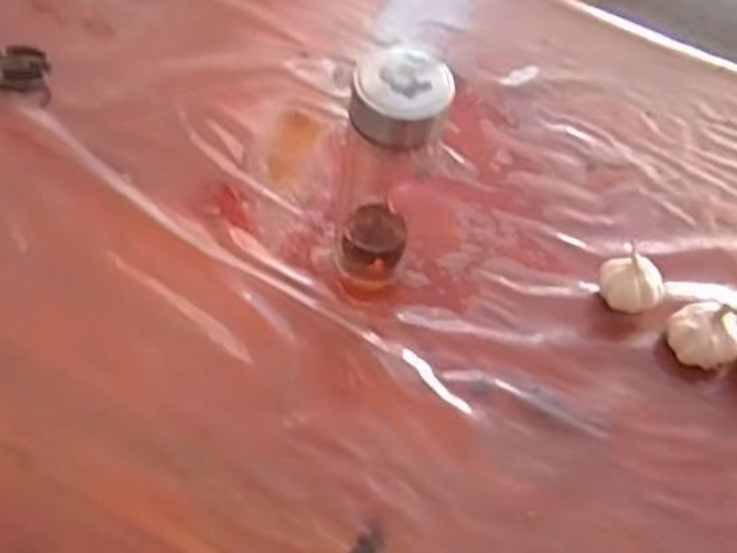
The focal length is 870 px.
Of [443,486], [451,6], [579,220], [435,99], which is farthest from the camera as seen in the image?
[451,6]

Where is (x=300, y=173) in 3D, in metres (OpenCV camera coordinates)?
(-0.060, -0.090, 0.759)

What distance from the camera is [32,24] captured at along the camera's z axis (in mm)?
829

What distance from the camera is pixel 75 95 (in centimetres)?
78.3

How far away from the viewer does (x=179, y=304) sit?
2.178 feet

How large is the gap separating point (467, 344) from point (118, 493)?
0.284 metres

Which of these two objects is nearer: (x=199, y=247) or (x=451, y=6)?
(x=199, y=247)

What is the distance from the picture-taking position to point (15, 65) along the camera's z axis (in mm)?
777

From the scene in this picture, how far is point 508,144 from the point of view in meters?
0.810

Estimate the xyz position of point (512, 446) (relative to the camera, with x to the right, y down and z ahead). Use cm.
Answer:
(10.3, 12.2, 63.2)

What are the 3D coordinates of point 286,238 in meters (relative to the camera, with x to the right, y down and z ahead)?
(-0.068, -0.032, 0.717)

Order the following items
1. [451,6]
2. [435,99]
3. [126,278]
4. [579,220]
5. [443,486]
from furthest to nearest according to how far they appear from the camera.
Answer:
1. [451,6]
2. [579,220]
3. [126,278]
4. [443,486]
5. [435,99]

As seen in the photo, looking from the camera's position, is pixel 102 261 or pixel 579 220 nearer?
pixel 102 261

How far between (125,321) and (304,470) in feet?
0.588

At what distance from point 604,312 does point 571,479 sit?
15.2cm

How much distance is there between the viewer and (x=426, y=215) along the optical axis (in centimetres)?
74.6

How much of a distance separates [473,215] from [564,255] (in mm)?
85

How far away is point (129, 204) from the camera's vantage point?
0.717 m

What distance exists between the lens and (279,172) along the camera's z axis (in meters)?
0.761

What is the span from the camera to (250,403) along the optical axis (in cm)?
62.5

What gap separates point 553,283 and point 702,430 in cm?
15.8

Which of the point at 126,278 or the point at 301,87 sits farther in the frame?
the point at 301,87

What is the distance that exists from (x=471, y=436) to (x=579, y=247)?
0.203 m
